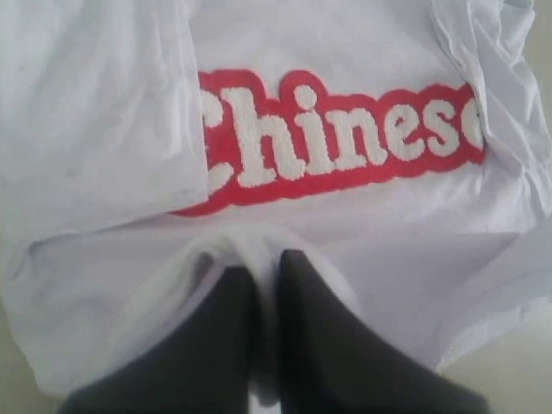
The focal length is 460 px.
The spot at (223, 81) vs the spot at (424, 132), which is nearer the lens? spot at (223, 81)
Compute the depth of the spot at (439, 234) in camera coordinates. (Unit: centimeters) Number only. 33.4
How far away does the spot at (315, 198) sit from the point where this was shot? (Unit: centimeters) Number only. 30.4
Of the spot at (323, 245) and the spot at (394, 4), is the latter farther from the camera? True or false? true
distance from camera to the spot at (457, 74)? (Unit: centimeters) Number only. 38.4
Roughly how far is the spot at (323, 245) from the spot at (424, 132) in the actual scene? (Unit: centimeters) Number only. 13.2
